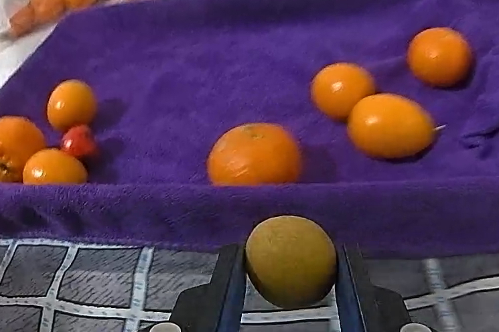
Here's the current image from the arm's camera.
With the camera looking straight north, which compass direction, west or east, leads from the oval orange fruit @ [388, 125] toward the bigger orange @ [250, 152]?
West.
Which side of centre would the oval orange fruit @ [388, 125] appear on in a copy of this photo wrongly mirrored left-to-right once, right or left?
Left.
